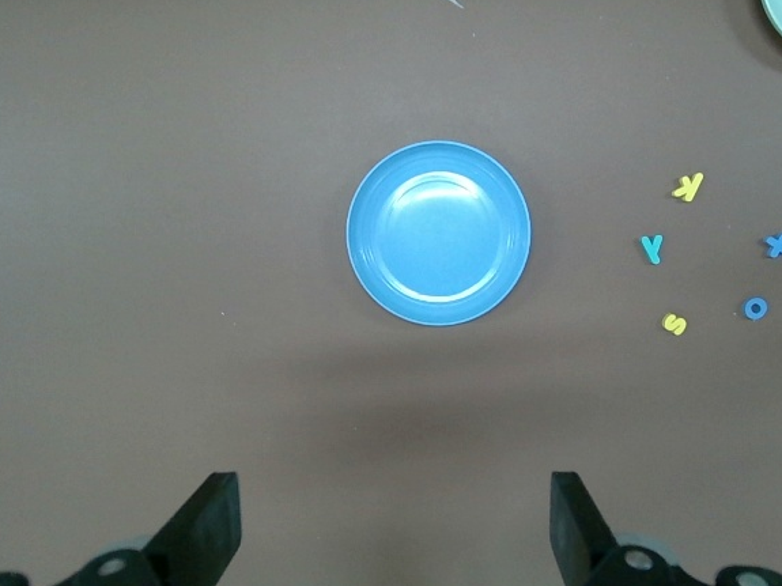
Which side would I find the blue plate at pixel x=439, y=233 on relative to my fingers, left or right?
Right
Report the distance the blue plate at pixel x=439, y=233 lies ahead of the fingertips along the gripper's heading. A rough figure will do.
17 inches
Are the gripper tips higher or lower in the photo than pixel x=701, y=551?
Higher
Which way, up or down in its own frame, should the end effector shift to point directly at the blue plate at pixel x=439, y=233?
Up
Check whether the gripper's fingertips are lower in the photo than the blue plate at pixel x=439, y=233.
Yes
